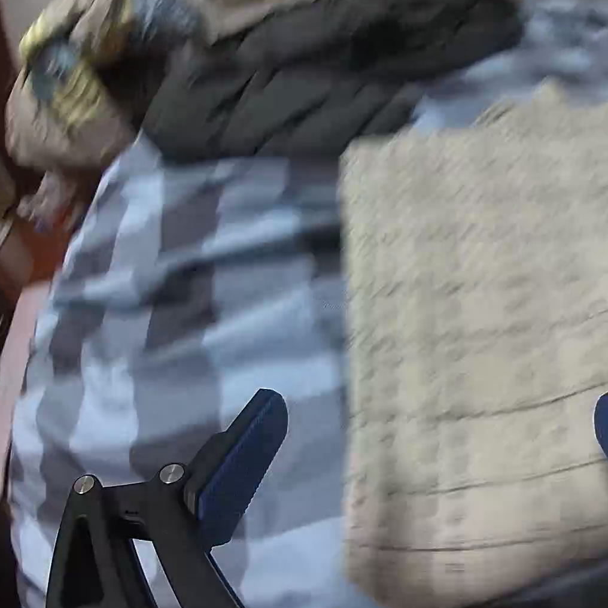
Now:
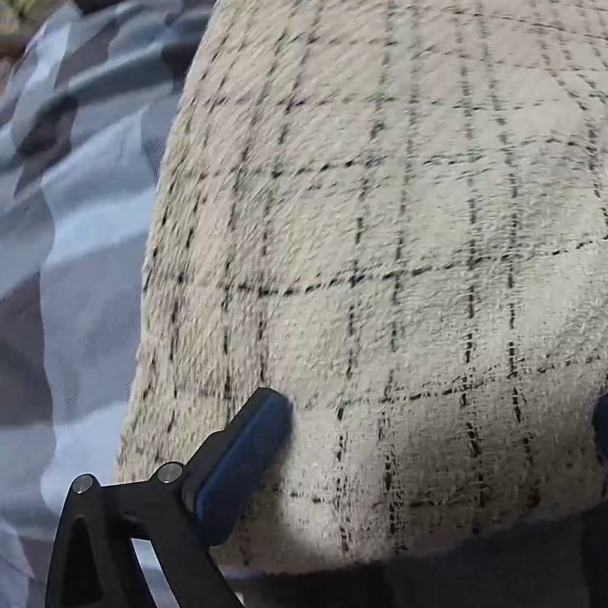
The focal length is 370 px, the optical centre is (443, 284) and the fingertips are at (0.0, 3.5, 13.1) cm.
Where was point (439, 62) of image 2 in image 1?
[544, 242]
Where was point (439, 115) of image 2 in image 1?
[556, 288]
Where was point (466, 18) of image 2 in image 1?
[548, 196]
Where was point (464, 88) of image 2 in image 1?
[565, 264]
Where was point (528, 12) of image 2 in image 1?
[585, 180]
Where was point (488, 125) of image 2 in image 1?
[587, 293]
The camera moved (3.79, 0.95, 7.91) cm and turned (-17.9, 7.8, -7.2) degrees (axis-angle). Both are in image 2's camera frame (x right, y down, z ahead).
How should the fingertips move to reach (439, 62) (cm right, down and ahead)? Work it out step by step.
In image 1: (544, 242)
Lens distortion: too large to triangulate
Estimated depth ≈ 14.5 cm
Right of the camera ≈ -0.2 cm
Down from the camera ≈ -10.0 cm
Offset = (right, down, depth) - fingertips = (-0.2, -10.0, 14.5) - (0.0, 3.5, 13.1) = (-0.2, -13.5, 1.4) cm
Is that point where the fingertips would close? no
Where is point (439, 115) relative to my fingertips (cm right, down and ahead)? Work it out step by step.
In image 1: (556, 288)
Lens distortion: too large to triangulate
Estimated depth ≈ 13.6 cm
Right of the camera ≈ -0.1 cm
Down from the camera ≈ -6.7 cm
Offset = (right, down, depth) - fingertips = (-0.1, -6.7, 13.6) - (0.0, 3.5, 13.1) = (-0.1, -10.2, 0.5) cm
Is that point where the fingertips would close? no
